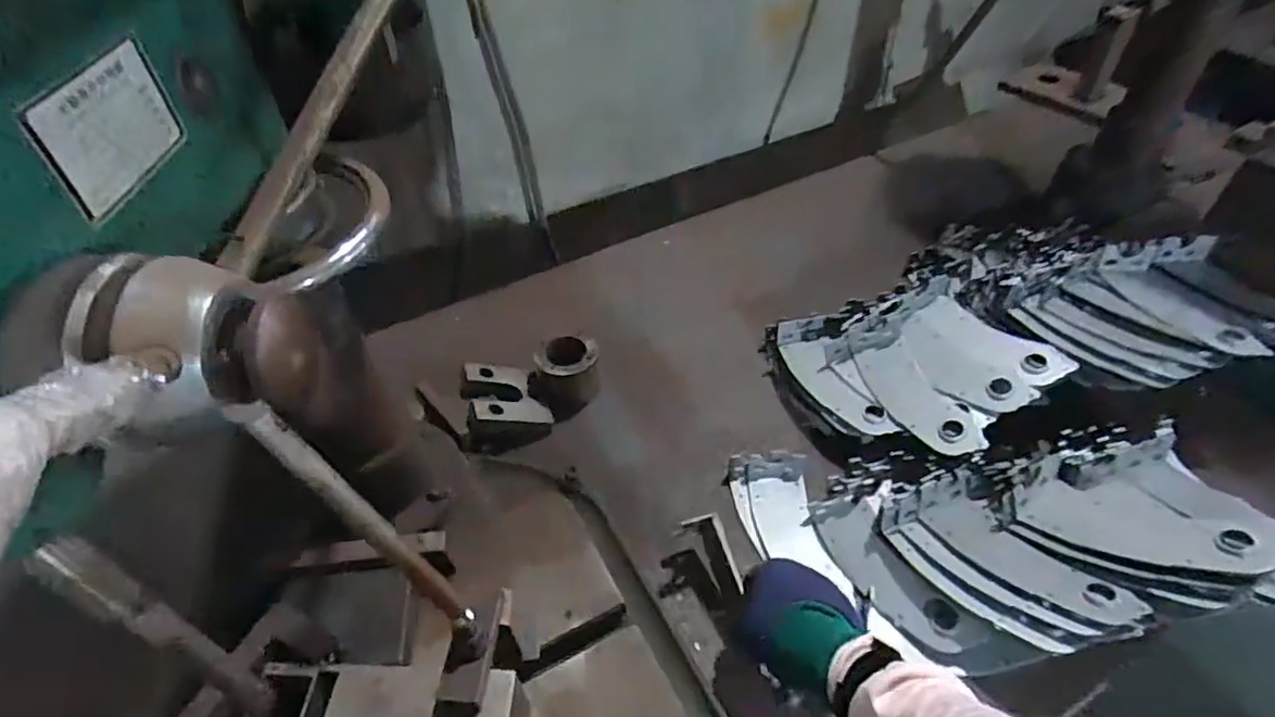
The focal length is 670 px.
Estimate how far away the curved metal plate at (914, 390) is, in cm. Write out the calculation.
Opposite edges: (868, 350), (977, 450)
Real size: about 16.6 cm
Apparent size = sqrt((977 - 868)^2 + (450 - 350)^2) = 148 px
Depth = focal length * real size / apparent size = 670 * 16.6 / 148 = 75.1 cm
